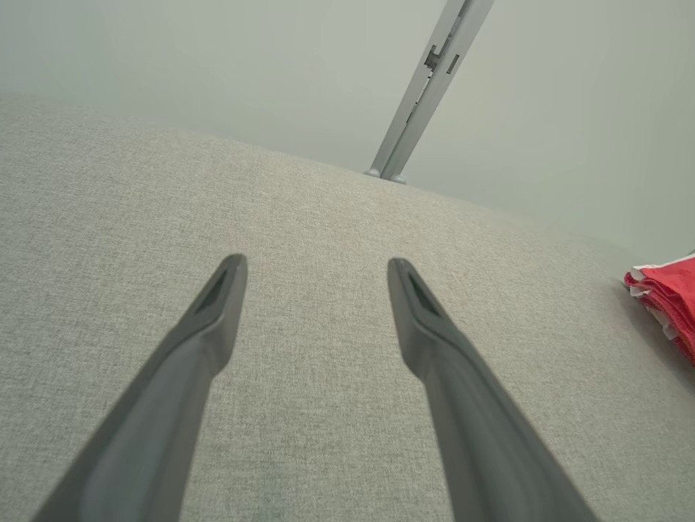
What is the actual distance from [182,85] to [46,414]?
59.3cm

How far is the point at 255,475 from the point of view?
0.157 metres

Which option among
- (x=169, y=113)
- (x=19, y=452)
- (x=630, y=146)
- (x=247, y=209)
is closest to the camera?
(x=19, y=452)

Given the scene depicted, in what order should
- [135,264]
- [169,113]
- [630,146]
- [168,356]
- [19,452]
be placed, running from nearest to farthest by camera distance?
[168,356] < [19,452] < [135,264] < [169,113] < [630,146]

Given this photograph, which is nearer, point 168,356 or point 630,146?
point 168,356

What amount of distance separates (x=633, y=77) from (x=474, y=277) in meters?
0.682

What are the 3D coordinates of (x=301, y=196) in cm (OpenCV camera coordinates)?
(-4.4, -6.0, 32.7)

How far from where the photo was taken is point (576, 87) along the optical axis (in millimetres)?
704

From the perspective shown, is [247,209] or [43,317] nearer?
[43,317]

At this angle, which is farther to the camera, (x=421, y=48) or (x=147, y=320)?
(x=421, y=48)

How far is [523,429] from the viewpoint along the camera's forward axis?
0.063m

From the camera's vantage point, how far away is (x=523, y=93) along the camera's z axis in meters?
0.697

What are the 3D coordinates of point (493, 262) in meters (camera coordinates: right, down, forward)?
(0.143, 0.001, 0.370)

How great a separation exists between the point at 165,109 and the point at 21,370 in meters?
0.582

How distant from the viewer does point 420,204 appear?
0.423m

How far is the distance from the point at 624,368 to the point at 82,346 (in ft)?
1.320

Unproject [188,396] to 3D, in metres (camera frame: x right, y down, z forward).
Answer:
(-0.030, 0.026, 0.064)

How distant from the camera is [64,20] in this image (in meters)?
0.473

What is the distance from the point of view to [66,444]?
133 millimetres

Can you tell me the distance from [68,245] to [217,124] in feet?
1.652

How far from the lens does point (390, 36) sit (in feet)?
1.926

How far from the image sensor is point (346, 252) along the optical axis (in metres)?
0.288

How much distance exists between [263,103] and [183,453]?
2.143 ft
